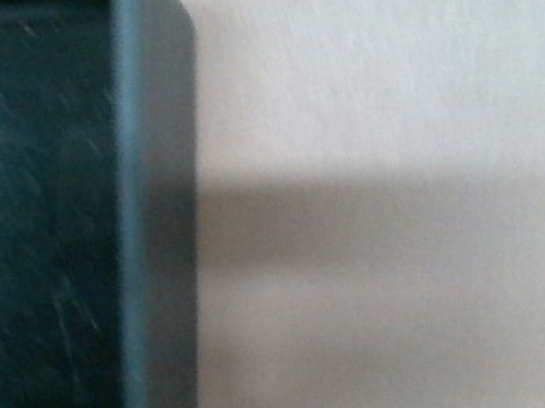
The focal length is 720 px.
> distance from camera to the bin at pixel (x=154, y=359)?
Approximately 15.8cm.
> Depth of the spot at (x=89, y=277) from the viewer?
About 24.9cm.
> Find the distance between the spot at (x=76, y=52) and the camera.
That's 24.1cm.
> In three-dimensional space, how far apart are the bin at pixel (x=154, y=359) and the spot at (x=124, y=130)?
roughly 5.3cm
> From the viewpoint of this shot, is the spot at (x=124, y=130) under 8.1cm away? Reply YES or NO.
NO
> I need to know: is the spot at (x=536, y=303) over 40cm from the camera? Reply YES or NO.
NO
